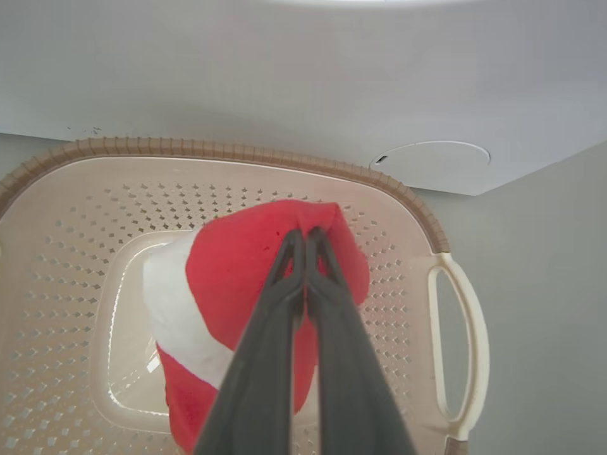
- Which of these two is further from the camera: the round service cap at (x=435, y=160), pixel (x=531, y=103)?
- the round service cap at (x=435, y=160)
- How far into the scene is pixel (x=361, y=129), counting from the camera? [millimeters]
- approx. 253 mm
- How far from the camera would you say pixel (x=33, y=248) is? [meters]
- approx. 0.218 m
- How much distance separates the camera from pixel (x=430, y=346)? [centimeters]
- approx. 22.6 cm
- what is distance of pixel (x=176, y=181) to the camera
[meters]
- approx. 0.245 m
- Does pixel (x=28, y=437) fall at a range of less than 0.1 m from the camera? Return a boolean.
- false
